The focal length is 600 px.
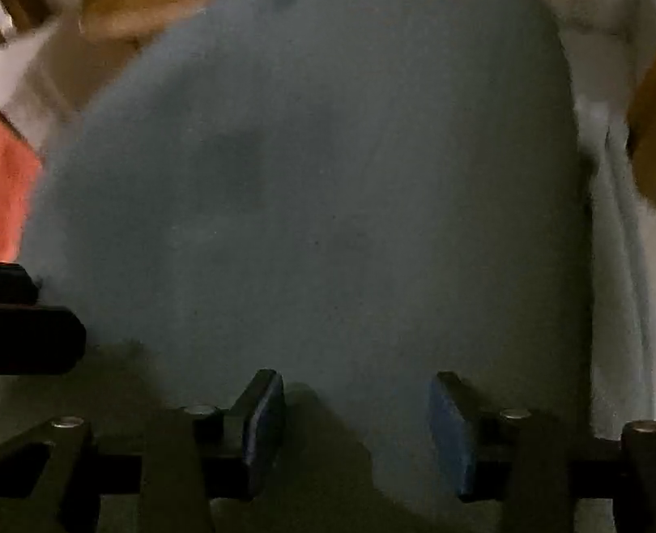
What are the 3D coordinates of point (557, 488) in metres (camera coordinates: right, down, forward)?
(0.029, 0.029, 0.071)

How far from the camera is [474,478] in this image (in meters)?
0.091

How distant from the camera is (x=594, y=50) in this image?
0.970 meters

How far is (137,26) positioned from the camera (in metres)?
0.604

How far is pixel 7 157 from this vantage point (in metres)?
0.495

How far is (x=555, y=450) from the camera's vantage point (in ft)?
0.267

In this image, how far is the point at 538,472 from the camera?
0.075m

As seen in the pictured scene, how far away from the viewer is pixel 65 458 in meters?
0.078

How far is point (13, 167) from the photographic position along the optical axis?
502 mm

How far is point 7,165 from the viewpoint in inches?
19.56
